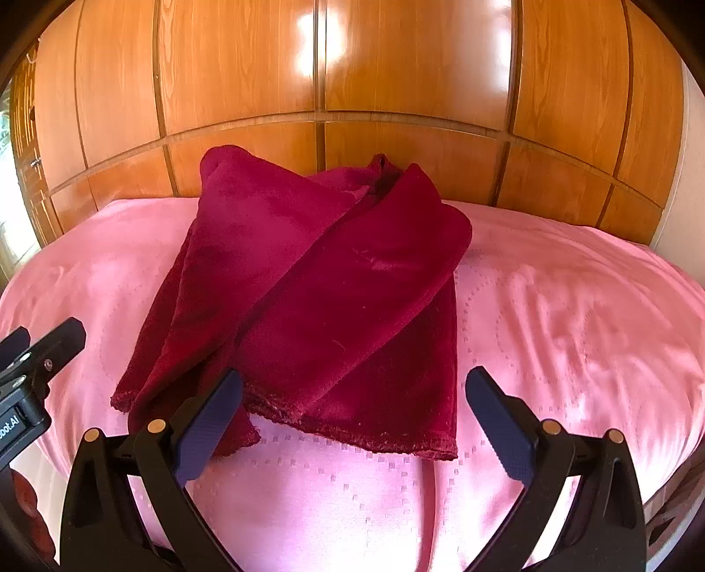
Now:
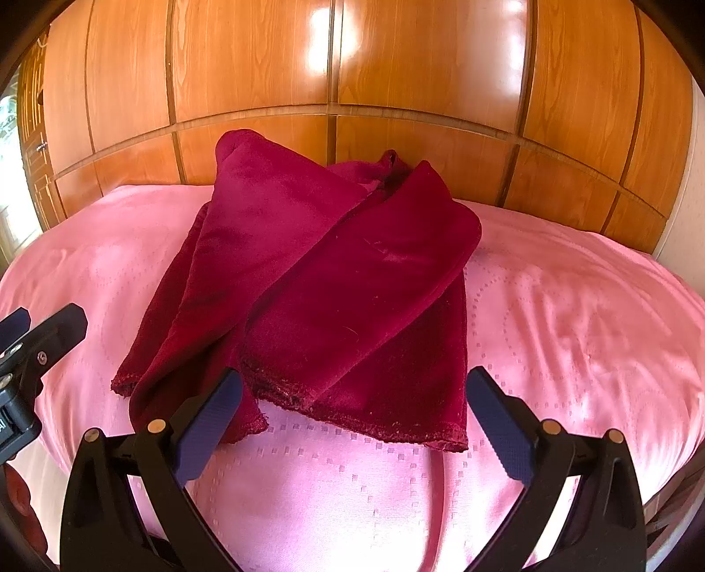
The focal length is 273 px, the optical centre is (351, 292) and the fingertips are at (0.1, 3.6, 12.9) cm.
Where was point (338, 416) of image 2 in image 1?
[327, 428]
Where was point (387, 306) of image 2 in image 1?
[375, 316]
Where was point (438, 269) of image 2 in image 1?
[427, 275]
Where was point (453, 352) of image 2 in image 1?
[442, 360]
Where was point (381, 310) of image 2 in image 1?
[368, 320]
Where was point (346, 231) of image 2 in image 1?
[333, 241]
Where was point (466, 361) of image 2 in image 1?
[456, 368]
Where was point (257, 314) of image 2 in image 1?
[245, 329]
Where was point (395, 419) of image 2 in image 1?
[383, 429]
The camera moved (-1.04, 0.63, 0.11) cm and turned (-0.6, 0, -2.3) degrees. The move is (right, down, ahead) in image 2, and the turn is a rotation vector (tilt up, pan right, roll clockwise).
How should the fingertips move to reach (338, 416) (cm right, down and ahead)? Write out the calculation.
Match in image 1: (327, 428)
Lens distortion: too large to triangulate
Depth by eye: about 15.1 cm
Right of the camera: about -0.8 cm
Down from the camera: about 7.5 cm
From the fingertips = (right, down, depth) - fingertips = (-0.8, 7.5, 15.1) - (0.1, 3.6, 12.9) = (-0.9, 3.9, 2.2) cm
Between the fingers? no
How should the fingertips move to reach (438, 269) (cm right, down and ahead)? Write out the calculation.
Match in image 1: (427, 275)
Lens distortion: too large to triangulate
Depth by eye: about 25.0 cm
Right of the camera: about 8.3 cm
Down from the camera: about -2.1 cm
From the fingertips = (right, down, depth) - fingertips = (8.3, -2.1, 25.0) - (0.1, 3.6, 12.9) = (8.2, -5.7, 12.1) cm
Between the fingers? no
